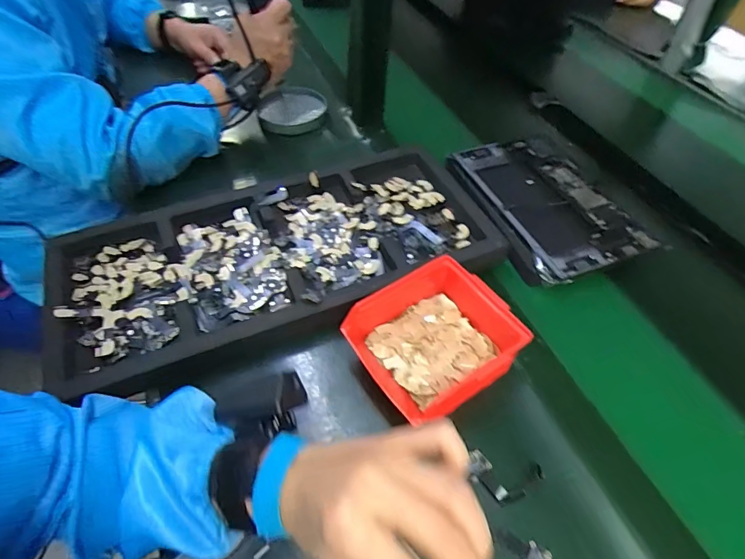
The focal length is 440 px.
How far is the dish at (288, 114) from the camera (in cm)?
73.9
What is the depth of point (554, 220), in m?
0.579
